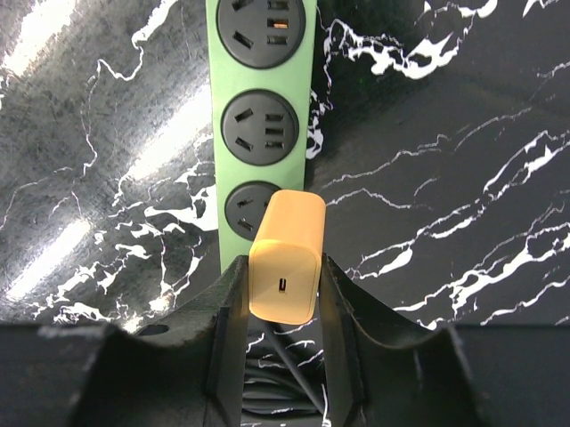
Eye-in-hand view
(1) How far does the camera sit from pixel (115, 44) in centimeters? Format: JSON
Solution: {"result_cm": 17.5}
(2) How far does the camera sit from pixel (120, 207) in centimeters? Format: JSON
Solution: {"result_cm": 22.2}
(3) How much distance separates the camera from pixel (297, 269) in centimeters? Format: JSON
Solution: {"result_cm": 12.7}
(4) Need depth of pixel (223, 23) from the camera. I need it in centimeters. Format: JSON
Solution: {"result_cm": 14.2}
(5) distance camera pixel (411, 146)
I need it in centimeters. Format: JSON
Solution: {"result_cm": 19.6}
